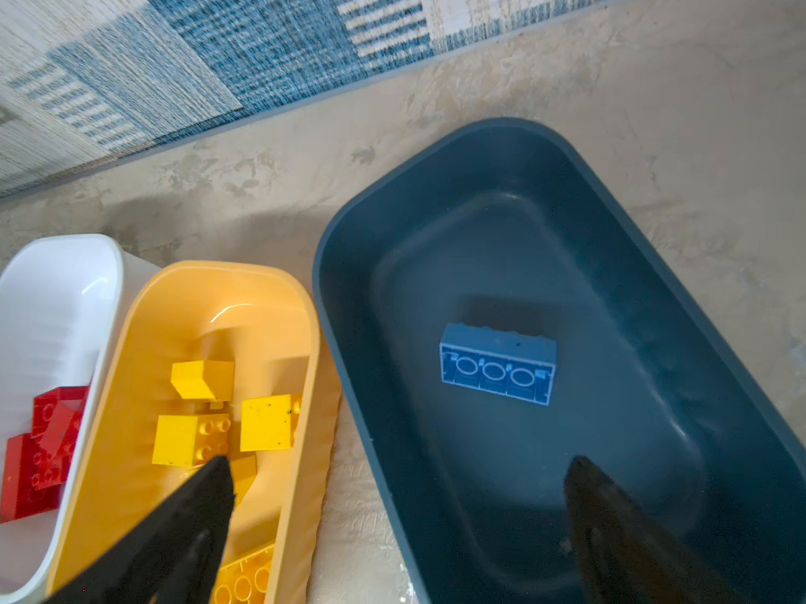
Tell me how far the end effector's fingertips are from the teal tub at (722, 353). Report lengths in inches.
Answer:
It measures 5.7 inches.
